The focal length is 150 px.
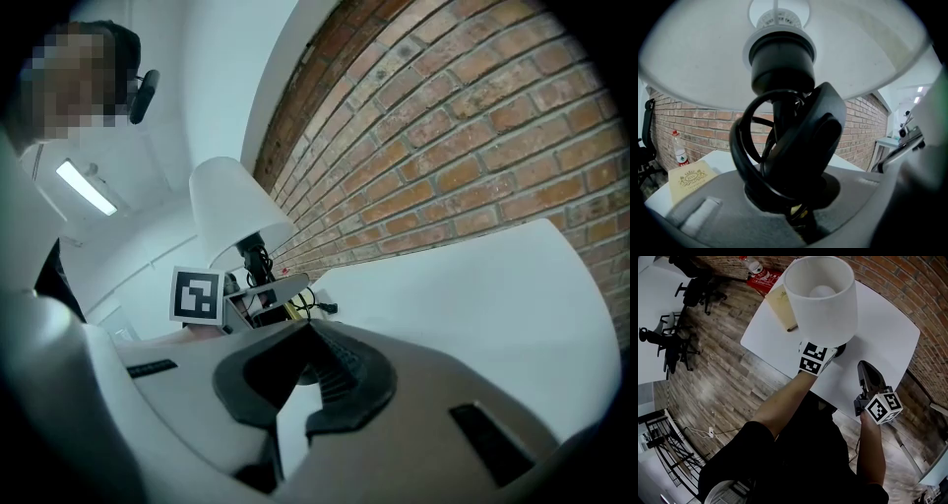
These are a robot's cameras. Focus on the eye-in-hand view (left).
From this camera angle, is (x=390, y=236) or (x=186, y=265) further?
(x=186, y=265)

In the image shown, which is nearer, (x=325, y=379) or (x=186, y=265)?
(x=325, y=379)

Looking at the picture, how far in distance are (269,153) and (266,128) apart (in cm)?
14.3

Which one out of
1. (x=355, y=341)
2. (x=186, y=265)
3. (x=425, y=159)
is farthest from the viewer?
(x=186, y=265)

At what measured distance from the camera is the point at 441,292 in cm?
22.6

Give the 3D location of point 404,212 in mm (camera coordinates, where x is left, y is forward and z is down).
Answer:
(-249, 371, -100)

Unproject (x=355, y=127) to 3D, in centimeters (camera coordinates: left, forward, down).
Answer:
(-11.1, 33.4, -33.3)

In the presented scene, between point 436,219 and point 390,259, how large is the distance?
20.0cm

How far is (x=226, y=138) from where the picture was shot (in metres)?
0.565

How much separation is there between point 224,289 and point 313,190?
0.507m

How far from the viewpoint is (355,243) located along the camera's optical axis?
1.849 feet

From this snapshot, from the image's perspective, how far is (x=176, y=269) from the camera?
0.142 metres

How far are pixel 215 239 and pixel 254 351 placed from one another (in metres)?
0.168

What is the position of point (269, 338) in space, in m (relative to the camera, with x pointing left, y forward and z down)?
(0.026, 0.075, 0.051)

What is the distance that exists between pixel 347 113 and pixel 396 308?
0.511m

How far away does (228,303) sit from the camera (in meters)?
0.157

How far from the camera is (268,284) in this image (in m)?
0.203

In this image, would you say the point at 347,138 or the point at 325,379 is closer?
the point at 325,379

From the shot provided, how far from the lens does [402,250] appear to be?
0.431 m

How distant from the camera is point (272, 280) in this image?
0.775 feet

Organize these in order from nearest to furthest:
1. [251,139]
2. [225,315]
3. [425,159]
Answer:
1. [225,315]
2. [425,159]
3. [251,139]

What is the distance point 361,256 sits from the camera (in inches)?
22.64

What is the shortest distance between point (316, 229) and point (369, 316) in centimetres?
46.4
